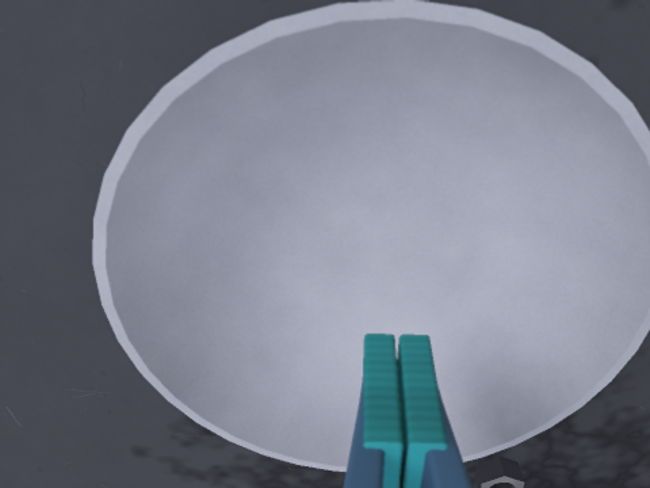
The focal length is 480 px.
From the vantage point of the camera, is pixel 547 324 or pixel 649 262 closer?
pixel 649 262

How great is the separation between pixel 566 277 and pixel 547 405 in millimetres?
43

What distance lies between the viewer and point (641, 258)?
0.119 meters

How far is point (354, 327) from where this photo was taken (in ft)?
0.560

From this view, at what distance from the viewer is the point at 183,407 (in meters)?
0.152

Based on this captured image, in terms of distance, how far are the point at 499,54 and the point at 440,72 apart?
16 mm

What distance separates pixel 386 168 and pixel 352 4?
0.183 feet

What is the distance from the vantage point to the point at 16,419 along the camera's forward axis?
214mm

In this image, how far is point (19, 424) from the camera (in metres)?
0.216

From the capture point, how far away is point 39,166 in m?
0.148

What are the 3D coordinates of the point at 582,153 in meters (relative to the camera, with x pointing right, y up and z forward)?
(0.065, 0.023, 0.114)

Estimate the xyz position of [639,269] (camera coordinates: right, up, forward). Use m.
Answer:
(0.084, -0.007, 0.121)

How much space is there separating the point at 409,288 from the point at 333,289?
2.6 cm

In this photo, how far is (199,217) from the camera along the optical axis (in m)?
0.140

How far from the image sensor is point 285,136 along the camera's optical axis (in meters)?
0.130
